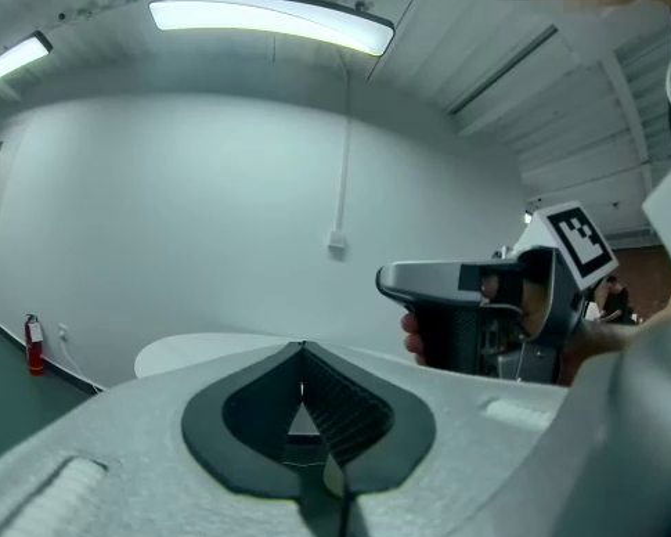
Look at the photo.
Q1. Let me know whether point column 436, row 62 is farther from the camera than 50 cm. (Y/N)
A1. Y

Q2. How distant is point column 339, row 179 from point column 359, row 249? Use centimetres. Leave out the unit.
A2. 42.7

Q3. What distance is point column 339, row 179 from the camera at? Use centimetres. Leave out the unit.
A3. 114.6

Q4. Point column 278, row 104 is it farther from camera than point column 491, row 183? (Y/N)
A4. N

Q5. Find the distance between point column 359, row 249 and the camera. Use centimetres. Leave out the unit.
A5. 119.3

Q6. Need depth of point column 253, row 50 from the camera. Use centimetres. Leave out the unit.
A6. 90.6

Q7. Q: distance between point column 253, row 50 and point column 278, row 104? Use centimetres. Leave out the unit.
A7. 52.5

